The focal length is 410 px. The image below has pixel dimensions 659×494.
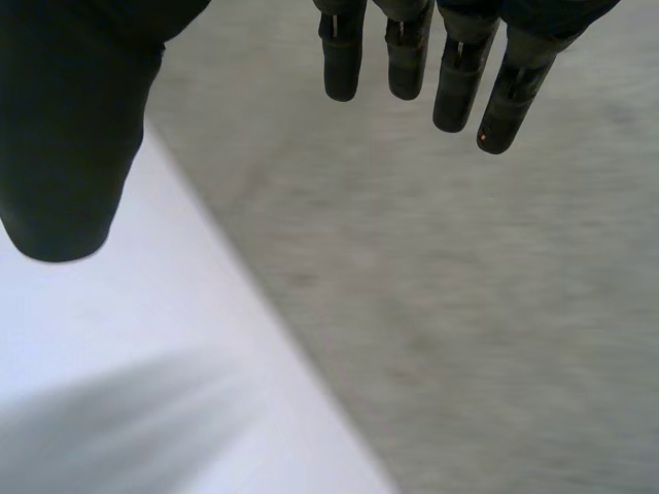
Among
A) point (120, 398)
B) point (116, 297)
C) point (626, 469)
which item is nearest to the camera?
point (120, 398)

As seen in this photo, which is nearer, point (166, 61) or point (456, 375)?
point (456, 375)

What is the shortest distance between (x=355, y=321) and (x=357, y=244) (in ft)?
0.384

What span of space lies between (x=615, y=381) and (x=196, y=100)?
2.519 ft

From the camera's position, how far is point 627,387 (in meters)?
0.521

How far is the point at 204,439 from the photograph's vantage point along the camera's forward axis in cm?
32.8

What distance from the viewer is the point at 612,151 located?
0.546 meters

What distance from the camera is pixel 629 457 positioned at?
51.4 cm

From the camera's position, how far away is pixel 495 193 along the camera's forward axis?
1.898ft

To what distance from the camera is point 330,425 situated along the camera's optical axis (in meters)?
0.546

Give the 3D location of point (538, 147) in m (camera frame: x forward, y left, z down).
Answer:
(0.569, -0.299, -0.136)

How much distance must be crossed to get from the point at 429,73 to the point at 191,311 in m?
0.482

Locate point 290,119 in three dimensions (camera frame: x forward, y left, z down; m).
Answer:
(0.665, 0.057, -0.203)

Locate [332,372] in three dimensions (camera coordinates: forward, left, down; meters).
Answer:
(0.617, -0.009, 0.195)

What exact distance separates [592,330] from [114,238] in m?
0.595

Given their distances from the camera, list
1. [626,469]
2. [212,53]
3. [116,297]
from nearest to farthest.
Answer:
[116,297]
[626,469]
[212,53]

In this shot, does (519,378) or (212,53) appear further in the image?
(212,53)

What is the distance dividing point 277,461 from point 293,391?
0.443 feet

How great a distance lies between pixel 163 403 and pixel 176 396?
0.016 meters

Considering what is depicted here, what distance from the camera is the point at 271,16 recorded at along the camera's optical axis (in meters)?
0.687

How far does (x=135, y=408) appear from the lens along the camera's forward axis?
0.974 feet

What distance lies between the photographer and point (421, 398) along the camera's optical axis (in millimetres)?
583
